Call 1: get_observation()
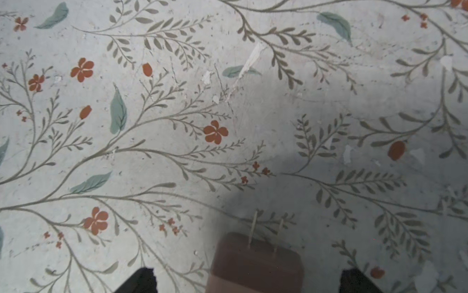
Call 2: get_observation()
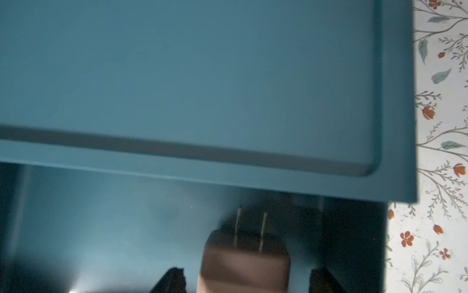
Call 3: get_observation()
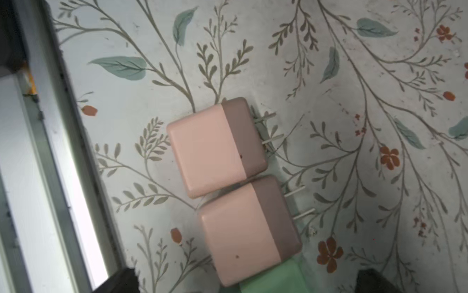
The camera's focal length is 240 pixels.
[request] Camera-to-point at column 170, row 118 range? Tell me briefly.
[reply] Maybe 15.5 cm.
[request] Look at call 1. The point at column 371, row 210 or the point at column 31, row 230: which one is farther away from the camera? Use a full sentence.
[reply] The point at column 31, row 230 is the more distant one.
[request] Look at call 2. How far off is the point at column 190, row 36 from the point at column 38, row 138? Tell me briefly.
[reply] roughly 5.9 cm
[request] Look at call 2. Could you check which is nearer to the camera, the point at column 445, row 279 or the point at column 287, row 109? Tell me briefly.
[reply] the point at column 287, row 109
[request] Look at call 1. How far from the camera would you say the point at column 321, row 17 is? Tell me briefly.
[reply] Maybe 14.5 cm.
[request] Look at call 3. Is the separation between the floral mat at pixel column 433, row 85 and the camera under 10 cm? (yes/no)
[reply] No.
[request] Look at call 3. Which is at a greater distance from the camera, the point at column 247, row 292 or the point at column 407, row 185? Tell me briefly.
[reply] The point at column 407, row 185.
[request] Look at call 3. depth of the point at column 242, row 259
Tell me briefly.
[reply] That's 12.3 cm.
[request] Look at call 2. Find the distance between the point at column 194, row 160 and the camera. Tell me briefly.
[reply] Close to 7.5 cm.
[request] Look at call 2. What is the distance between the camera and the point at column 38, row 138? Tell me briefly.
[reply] The point at column 38, row 138 sits about 8.2 cm away.
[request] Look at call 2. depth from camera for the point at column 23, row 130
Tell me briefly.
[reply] 8.3 cm from the camera.
